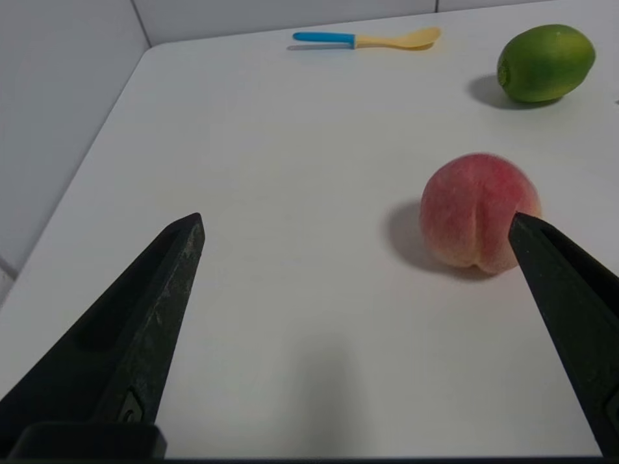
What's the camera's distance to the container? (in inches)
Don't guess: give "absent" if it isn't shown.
absent
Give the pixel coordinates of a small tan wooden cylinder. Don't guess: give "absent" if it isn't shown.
absent
What is the depth value of the peach? (in inches)
Don't guess: give "absent" if it isn't shown.
9.2 inches.
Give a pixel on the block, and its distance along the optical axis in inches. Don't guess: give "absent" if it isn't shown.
absent
